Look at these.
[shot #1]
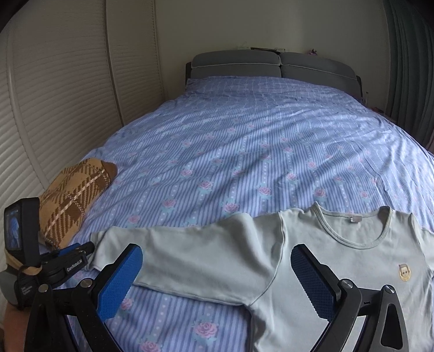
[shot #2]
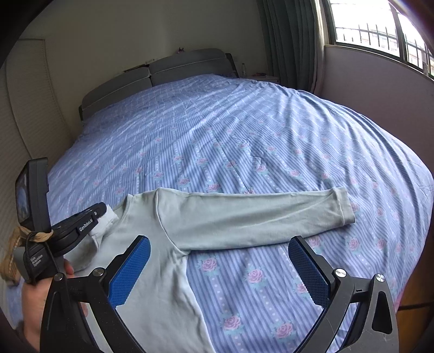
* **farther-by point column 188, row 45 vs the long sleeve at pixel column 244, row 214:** 122.8 cm
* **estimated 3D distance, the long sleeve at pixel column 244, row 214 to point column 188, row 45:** 220.0 cm
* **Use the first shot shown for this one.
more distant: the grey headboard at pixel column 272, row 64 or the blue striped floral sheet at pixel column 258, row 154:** the grey headboard
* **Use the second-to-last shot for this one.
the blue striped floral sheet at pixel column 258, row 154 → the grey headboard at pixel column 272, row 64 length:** 159.3 cm
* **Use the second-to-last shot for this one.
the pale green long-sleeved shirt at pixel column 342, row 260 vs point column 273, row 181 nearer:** the pale green long-sleeved shirt at pixel column 342, row 260
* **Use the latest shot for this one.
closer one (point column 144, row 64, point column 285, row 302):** point column 285, row 302
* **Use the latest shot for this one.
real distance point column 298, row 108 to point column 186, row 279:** 61.5 cm
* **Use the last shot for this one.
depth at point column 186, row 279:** 19.5 cm
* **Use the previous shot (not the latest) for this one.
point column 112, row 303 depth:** 6.1 cm
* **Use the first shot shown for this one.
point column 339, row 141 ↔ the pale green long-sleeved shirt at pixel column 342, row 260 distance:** 37.9 cm
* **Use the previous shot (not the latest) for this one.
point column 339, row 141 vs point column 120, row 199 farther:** point column 339, row 141
